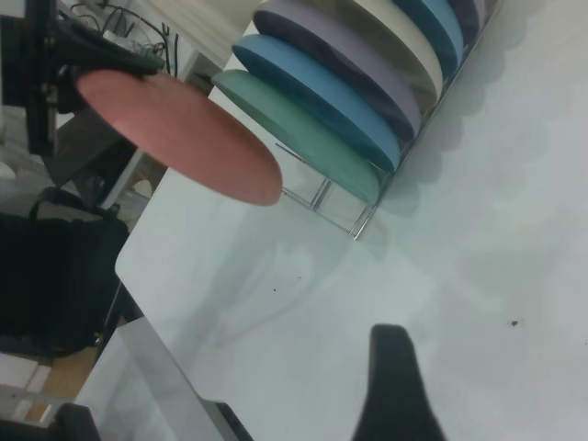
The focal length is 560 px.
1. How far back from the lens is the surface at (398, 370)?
10.2 centimetres.
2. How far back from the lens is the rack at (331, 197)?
63.4 centimetres.
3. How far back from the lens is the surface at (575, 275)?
41.3 centimetres.
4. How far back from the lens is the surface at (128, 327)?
155.7 centimetres.
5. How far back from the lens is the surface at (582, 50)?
48.0 centimetres.
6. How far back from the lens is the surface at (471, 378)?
43.8 centimetres.
